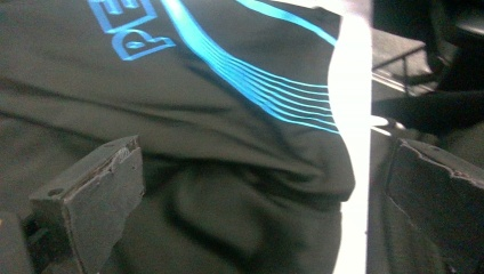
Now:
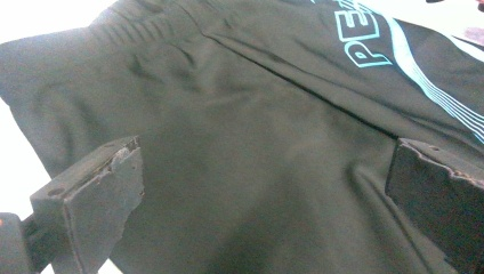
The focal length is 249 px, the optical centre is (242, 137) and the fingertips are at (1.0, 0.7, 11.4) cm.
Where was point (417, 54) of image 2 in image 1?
[204, 24]
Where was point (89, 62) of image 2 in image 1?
out of view
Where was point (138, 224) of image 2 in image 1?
out of view
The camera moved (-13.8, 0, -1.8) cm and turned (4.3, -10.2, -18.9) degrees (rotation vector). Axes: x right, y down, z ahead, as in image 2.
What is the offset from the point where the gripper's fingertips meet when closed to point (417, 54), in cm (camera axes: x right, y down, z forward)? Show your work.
In image 1: (204, 24)
Lens distortion: small
With the camera's turn undone = (204, 24) rotated by (-4.3, 10.2, 18.9) degrees = (283, 47)
Shift in x = 283 - 417 = -134 px
Pixels from centre = 283 - 242 = 41 px
Depth = (focal length * move right - pixels from centre * move ahead) / shift = (249 * (-13.8) - 41 * (-1.8)) / (-134) = (-3436.2 - (-73.8)) / (-134) = -3362.4 / (-134) = 25.1 cm
Right of the camera ≈ 17.9 cm
Down from the camera ≈ -8.5 cm
Offset = (right, down, depth) - fingertips = (17.9, -8.5, 25.1) - (1.0, 0.7, 11.4) = (16.9, -9.2, 13.7) cm
Would the fingertips close on that exact spot? no
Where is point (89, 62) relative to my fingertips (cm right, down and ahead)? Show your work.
In image 1: out of view, so can't triangulate
Estimated depth ≈ 17.4 cm
Right of the camera = (x - centre x) * depth / focal length = (89 - 242) * 17.4 / 249 = -10.7 cm
Down from the camera = (y - centre y) * depth / focal length = (62 - 137) * 17.4 / 249 = -5.2 cm
Offset = (right, down, depth) - fingertips = (-10.7, -5.2, 17.4) - (1.0, 0.7, 11.4) = (-11.7, -5.9, 6.0) cm
Would the fingertips close on that exact spot? no
